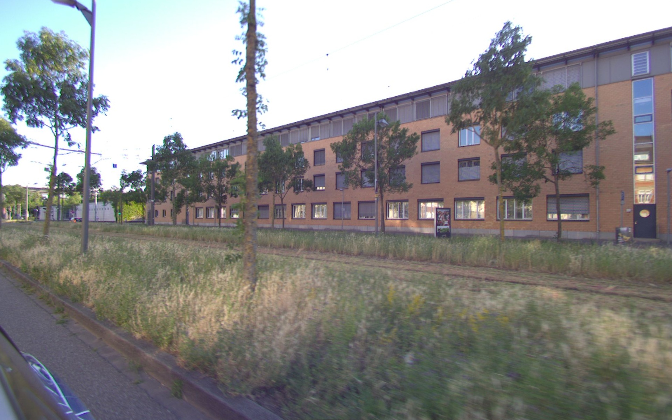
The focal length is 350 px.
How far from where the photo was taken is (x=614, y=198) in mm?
24981

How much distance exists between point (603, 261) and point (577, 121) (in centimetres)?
1699

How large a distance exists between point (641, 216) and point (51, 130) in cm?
3412

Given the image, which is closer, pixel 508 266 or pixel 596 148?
pixel 508 266

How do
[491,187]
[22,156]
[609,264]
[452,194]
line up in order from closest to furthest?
[609,264]
[22,156]
[491,187]
[452,194]

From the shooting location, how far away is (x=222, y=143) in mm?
58902

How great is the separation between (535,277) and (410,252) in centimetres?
427

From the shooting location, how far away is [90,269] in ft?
24.2

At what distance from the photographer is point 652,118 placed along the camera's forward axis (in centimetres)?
2391

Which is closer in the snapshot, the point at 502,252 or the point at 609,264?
the point at 609,264

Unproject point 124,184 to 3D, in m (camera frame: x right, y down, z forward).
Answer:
(-22.84, -2.58, 38.72)

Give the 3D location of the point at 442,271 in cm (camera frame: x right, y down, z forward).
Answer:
(336, 182, 1050)

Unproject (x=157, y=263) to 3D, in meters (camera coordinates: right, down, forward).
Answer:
(-3.96, 1.21, 7.96)

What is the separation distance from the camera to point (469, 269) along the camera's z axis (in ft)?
35.4

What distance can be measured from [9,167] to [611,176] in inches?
1607

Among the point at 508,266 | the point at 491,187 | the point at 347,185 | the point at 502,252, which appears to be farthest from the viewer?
the point at 347,185

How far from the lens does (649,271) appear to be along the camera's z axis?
8448 mm

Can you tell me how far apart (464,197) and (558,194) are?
728cm

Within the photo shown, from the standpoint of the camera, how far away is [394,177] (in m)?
28.2

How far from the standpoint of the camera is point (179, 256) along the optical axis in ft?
27.7

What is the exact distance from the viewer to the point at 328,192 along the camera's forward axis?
4298 centimetres

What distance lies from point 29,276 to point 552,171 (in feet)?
86.0
